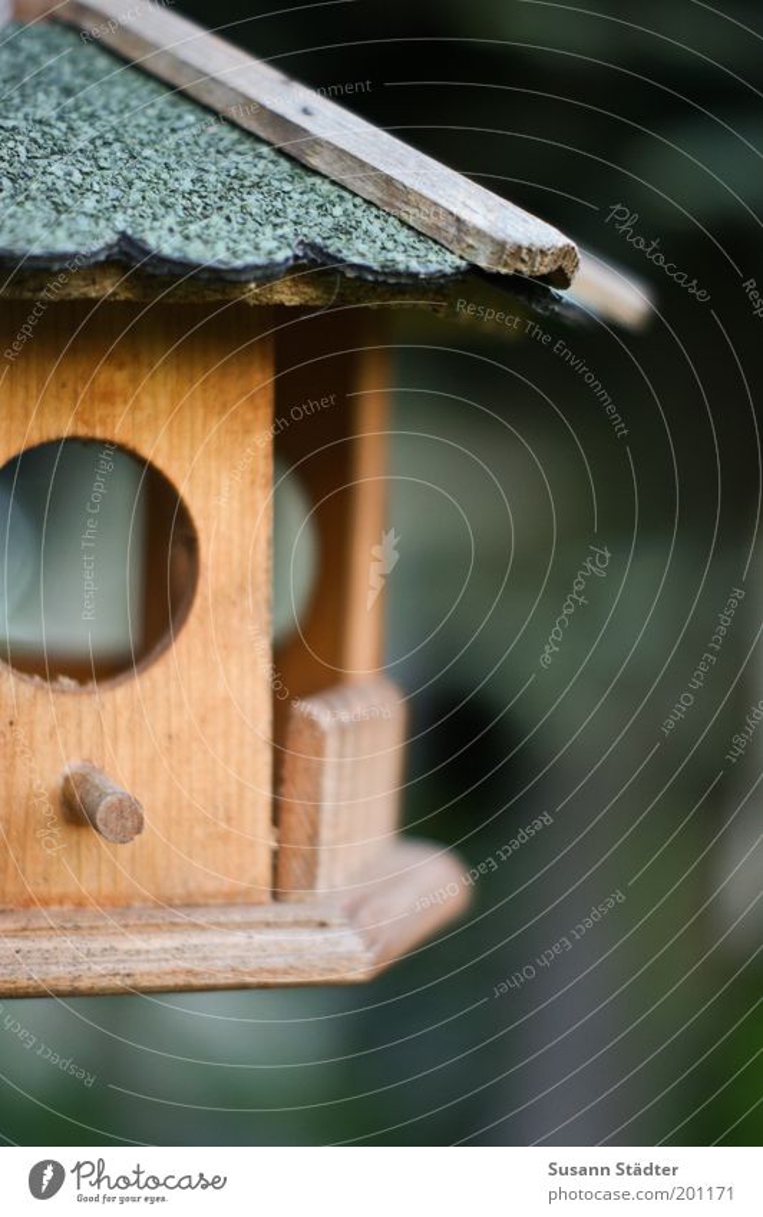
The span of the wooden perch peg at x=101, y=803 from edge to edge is 1.1 cm.
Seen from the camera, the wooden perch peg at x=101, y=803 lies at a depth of 54.4 cm.
